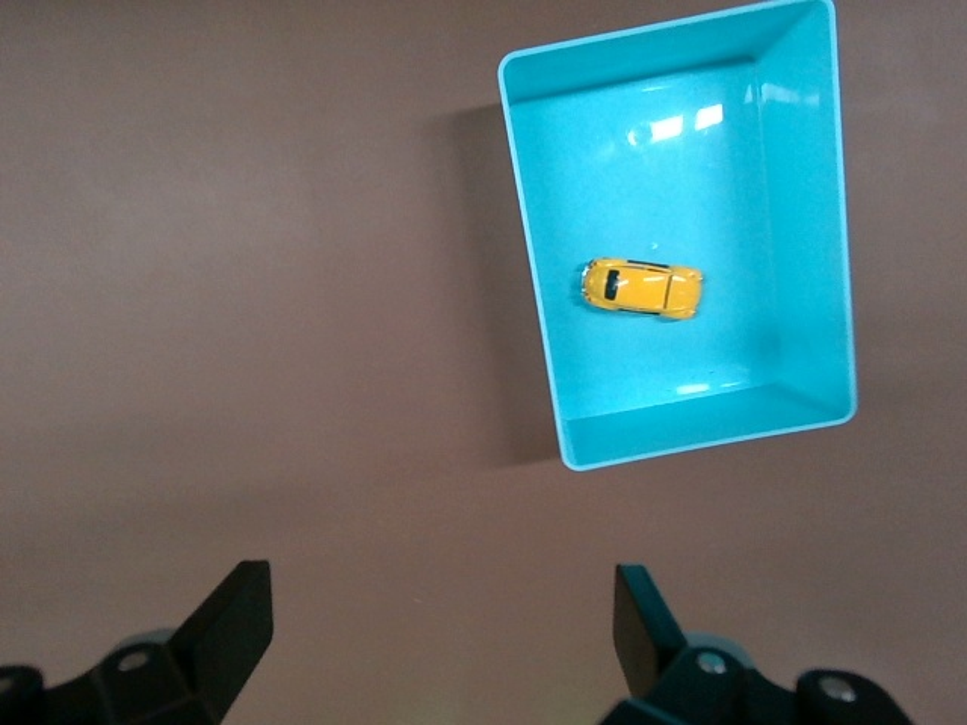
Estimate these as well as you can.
- fingertips to the yellow beetle car: 40.3 cm
